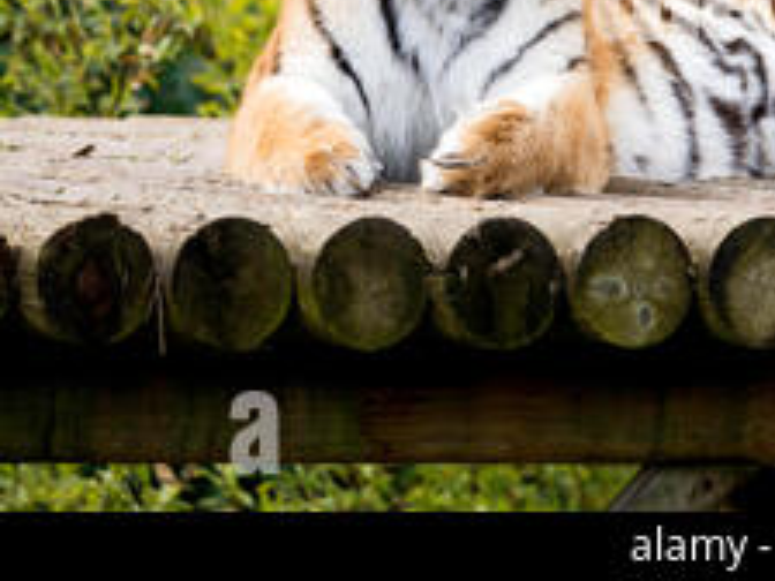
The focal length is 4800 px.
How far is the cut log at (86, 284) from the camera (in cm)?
591.4
